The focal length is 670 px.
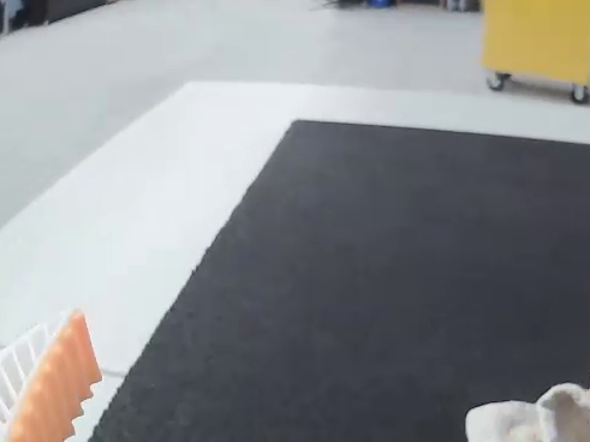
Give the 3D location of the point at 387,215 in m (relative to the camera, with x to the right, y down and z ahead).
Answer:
(0.088, -0.005, 0.629)

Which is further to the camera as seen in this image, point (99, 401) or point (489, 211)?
point (489, 211)

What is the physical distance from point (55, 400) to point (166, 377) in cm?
32.5

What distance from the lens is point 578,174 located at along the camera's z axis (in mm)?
718

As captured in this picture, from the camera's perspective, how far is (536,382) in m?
0.400

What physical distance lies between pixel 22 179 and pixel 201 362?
8.792 feet

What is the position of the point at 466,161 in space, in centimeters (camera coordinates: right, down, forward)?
(19.9, -7.0, 75.3)

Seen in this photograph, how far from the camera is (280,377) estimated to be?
41.8cm

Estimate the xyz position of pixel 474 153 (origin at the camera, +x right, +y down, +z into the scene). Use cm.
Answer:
(21.6, -8.2, 77.9)

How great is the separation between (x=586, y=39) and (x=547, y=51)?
27.9 centimetres

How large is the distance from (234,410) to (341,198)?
0.318 metres

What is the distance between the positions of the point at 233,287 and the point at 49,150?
2.914 metres

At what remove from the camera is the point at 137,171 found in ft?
2.491

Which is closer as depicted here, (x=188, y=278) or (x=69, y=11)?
(x=188, y=278)

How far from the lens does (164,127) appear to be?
90.2 cm

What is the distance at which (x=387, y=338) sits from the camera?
0.454m

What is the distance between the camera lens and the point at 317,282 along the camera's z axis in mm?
523

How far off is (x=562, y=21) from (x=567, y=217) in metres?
3.516

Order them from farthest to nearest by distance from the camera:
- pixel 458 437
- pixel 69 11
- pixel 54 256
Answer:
pixel 69 11, pixel 54 256, pixel 458 437

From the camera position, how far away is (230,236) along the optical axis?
0.600 m

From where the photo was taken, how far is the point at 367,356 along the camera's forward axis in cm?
43.7

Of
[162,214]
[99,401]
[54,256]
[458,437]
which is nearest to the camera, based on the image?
[458,437]

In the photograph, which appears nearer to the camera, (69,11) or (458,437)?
(458,437)
